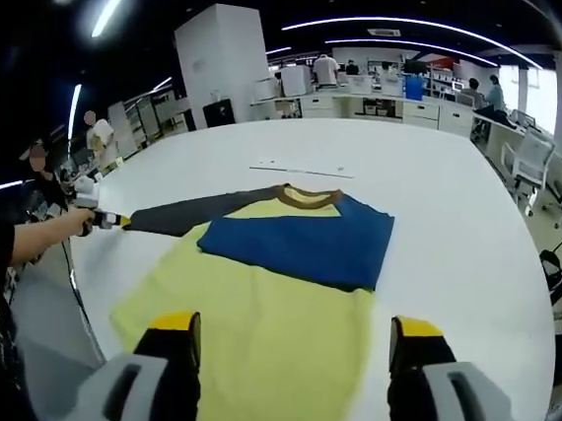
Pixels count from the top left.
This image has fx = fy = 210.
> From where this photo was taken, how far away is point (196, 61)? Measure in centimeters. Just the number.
250.5
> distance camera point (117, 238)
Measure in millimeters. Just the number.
428
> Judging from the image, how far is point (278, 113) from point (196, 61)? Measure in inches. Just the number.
66.3
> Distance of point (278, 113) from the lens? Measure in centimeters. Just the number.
317.6
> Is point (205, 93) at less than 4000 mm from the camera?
Yes
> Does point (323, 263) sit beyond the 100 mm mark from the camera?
Yes
